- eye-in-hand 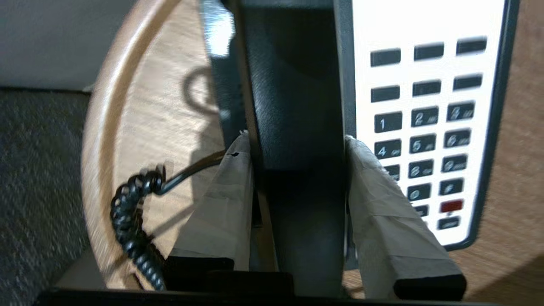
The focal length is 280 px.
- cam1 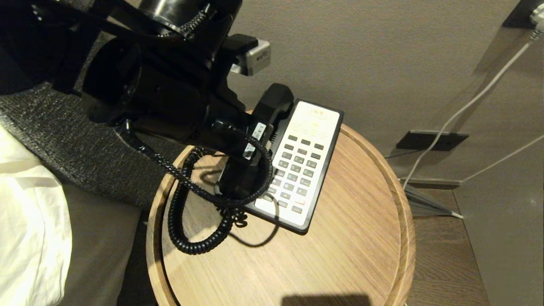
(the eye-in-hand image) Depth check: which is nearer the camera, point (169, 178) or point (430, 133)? Point (430, 133).
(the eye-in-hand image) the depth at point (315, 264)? Around 138mm.
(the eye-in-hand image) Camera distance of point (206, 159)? Around 196mm.
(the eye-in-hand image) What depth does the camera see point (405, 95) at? Around 151mm.
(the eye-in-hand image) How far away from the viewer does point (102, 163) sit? Around 190mm.
